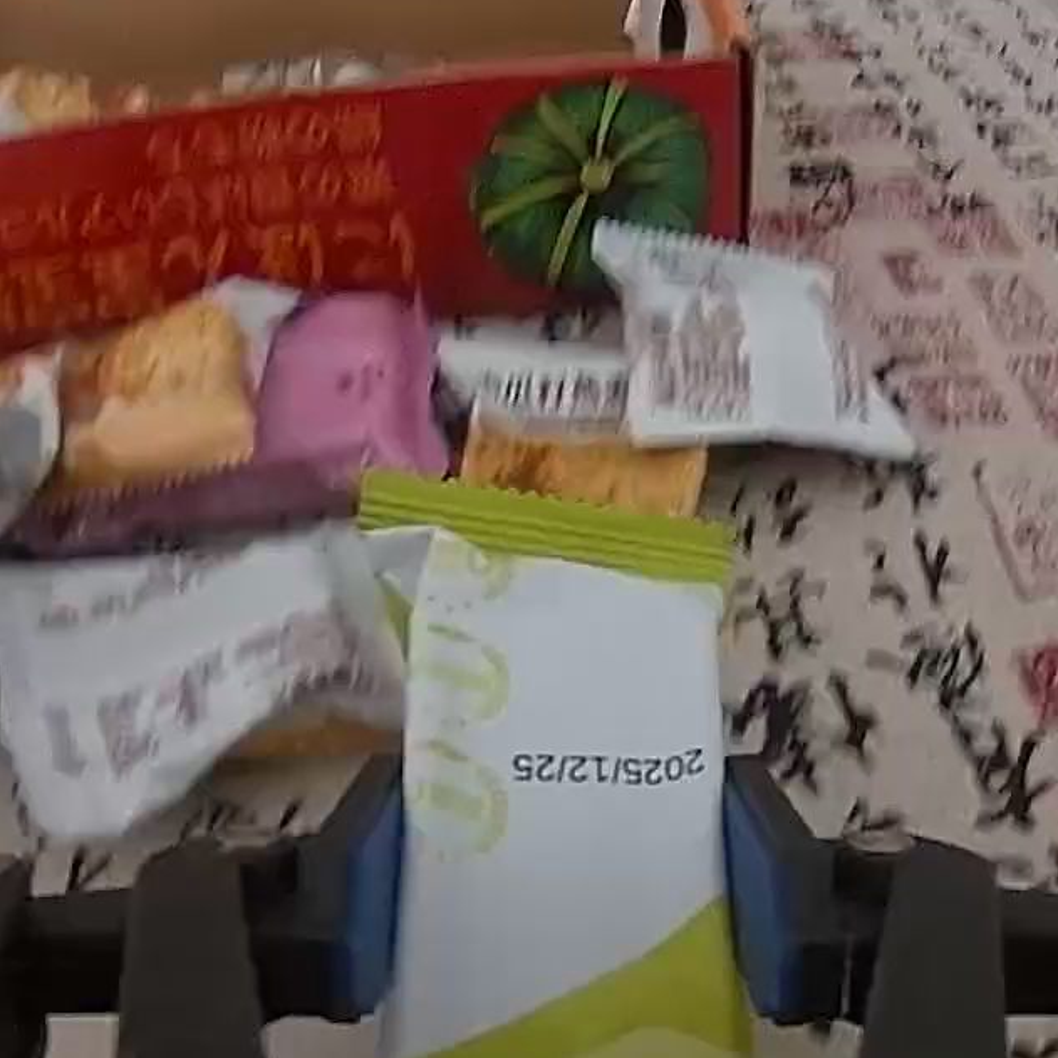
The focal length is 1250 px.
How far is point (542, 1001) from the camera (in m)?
0.10
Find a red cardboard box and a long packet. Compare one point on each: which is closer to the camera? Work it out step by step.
Red cardboard box: at (584, 25), depth ≈ 49.5 cm
Long packet: at (565, 730), depth ≈ 12.4 cm
Compare the depths: 12.4 < 49.5
Answer: long packet
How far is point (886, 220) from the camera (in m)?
0.36
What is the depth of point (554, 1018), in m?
0.10
